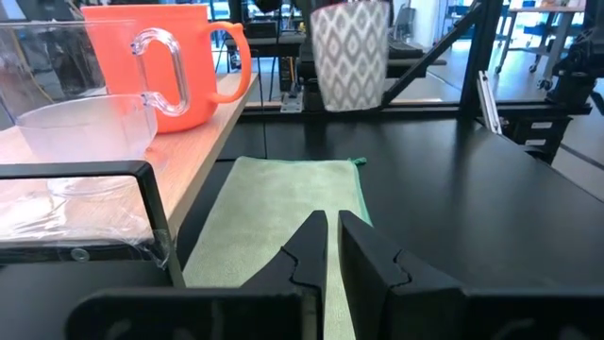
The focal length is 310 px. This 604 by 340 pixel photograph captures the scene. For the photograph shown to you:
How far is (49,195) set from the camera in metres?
0.16

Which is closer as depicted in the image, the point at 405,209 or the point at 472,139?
the point at 405,209

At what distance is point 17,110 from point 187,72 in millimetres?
108

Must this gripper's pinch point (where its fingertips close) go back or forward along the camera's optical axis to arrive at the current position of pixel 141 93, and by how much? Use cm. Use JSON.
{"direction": "forward", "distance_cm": 5.5}

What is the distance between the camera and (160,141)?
0.23 m

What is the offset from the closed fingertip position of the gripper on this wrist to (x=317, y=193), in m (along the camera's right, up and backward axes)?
(0.008, -0.008, -0.313)

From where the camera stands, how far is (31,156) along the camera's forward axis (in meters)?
0.21

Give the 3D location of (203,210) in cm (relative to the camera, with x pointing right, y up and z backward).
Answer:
(-13.2, -4.8, -40.0)

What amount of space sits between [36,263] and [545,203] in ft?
1.65

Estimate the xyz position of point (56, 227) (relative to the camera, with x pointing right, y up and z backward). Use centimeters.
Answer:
(-11.0, -2.4, -13.4)

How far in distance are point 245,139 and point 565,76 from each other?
2.433ft

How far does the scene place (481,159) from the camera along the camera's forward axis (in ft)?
1.67

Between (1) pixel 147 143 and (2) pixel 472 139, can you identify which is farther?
(2) pixel 472 139

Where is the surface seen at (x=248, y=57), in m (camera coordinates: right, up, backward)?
(-0.042, 0.088, -0.231)

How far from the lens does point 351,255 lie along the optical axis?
0.09m

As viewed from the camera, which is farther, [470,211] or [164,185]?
[470,211]

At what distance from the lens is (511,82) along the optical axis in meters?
3.36

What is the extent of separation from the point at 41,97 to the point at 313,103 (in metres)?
0.61

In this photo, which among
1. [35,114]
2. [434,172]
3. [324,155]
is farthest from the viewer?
[324,155]

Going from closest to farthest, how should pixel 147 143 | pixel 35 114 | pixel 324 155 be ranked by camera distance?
pixel 35 114
pixel 147 143
pixel 324 155

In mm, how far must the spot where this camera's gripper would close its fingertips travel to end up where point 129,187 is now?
118

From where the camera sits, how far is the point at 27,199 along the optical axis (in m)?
0.15

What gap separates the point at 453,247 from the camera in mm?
324

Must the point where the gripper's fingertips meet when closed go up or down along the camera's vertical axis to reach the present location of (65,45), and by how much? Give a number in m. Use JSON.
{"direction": "up", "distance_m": 0.076}

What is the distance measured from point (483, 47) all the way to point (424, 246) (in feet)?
1.77

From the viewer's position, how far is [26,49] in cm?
13.1
